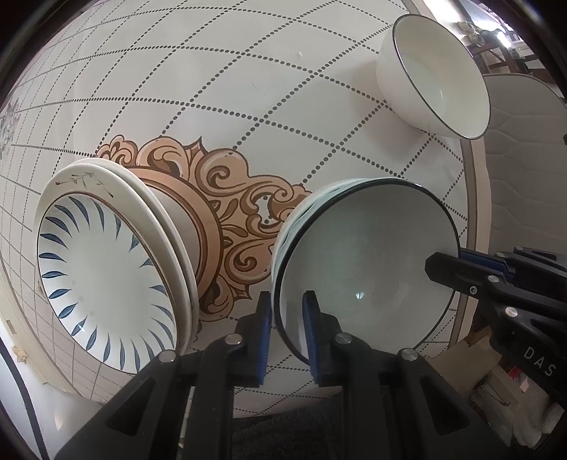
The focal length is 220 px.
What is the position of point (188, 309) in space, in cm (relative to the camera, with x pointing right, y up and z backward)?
(-6.8, -4.8, -13.6)

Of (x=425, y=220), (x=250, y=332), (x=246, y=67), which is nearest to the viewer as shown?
(x=250, y=332)

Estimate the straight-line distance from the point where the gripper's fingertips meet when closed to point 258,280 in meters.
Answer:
0.05

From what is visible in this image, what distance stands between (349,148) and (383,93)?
0.07m

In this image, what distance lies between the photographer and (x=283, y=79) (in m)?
0.14

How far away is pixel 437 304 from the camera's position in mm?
112

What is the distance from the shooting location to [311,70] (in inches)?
5.30

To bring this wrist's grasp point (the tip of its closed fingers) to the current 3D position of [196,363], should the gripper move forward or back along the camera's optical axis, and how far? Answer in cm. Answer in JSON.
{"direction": "back", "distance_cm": 6.6}

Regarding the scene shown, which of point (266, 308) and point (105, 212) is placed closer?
point (266, 308)

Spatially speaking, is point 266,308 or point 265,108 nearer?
point 266,308

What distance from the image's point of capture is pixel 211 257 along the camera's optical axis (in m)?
0.17

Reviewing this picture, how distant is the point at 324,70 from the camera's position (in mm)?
135

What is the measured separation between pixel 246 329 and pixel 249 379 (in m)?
0.03

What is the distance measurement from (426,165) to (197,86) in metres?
0.21

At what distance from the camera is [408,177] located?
167 millimetres

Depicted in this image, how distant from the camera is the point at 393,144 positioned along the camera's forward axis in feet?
0.52

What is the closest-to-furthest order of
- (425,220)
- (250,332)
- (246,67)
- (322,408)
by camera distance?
(250,332) < (425,220) < (246,67) < (322,408)

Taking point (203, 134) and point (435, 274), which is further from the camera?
point (203, 134)

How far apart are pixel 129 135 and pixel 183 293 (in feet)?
0.46

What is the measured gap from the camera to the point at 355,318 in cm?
14.2

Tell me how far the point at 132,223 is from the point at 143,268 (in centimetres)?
4.5

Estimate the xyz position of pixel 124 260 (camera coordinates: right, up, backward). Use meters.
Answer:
(-0.130, -0.016, -0.140)

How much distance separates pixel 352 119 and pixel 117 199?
18.3 cm

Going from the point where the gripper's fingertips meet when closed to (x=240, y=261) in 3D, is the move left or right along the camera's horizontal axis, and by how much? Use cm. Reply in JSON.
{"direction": "left", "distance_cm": 3.6}

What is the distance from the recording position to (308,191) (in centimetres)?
16.4

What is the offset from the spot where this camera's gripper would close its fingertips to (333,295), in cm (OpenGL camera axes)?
(3.2, -0.1, -0.6)

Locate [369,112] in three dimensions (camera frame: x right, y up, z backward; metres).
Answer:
(0.070, 0.107, -0.148)
